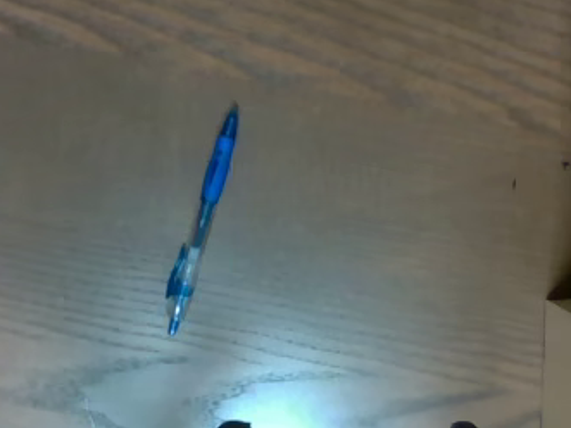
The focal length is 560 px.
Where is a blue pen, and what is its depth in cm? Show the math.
Location: (185, 275)
Opposite edges: (169, 320), (237, 115)
Size in the image = √((237 - 169)² + (320 - 115)²) = 216 px
Physical size ≈ 13.5 cm
Distance from the camera = focal length · physical size / size in the image = 560 · 13.5 / 216 = 35.0 cm
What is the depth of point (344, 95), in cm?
34.8
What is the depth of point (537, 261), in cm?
38.7
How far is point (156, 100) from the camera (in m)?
0.333
